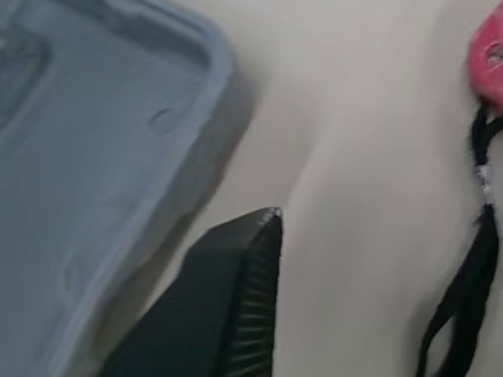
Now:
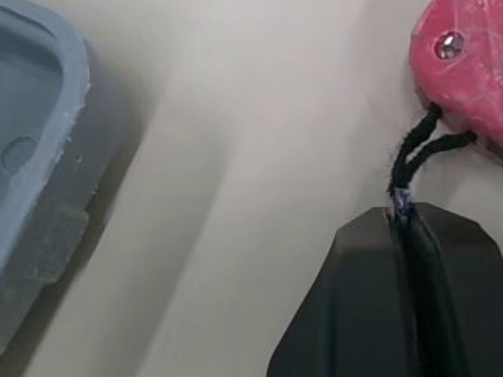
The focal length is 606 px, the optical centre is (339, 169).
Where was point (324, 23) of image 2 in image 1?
[397, 34]
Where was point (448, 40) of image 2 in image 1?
[495, 49]
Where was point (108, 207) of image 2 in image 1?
[229, 162]
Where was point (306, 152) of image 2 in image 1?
[378, 128]
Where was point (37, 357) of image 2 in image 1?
[174, 265]
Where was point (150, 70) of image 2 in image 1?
[263, 63]
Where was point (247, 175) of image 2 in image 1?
[333, 143]
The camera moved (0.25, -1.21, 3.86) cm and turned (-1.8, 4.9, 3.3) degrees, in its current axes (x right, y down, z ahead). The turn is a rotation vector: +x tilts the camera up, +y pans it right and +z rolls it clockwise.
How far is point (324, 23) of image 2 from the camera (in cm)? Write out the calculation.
In image 1: (397, 34)
Lens distortion: small
Corrected for the turn = (397, 34) rotated by (1.8, -4.9, -3.3) degrees = (337, 13)
Shift in x = 337 - 324 = 13 px
Pixels from centre = 337 - 339 = -2 px
Depth = (focal length * move right - pixels from centre * move ahead) / shift = (606 * 0.25 - (-2) * 3.86) / 13 = (151.5 - (-7.72)) / 13 = 159.22 / 13 = 12.2 cm
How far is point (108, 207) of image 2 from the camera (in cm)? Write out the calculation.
In image 1: (229, 162)
Lens distortion: small
Corrected for the turn = (229, 162) rotated by (1.8, -4.9, -3.3) degrees = (174, 151)
Shift in x = 174 - 108 = 66 px
Pixels from centre = 174 - 339 = -165 px
Depth = (focal length * move right - pixels from centre * move ahead) / shift = (606 * 0.25 - (-165) * 3.86) / 66 = (151.5 - (-636.9)) / 66 = 788.4 / 66 = 11.9 cm
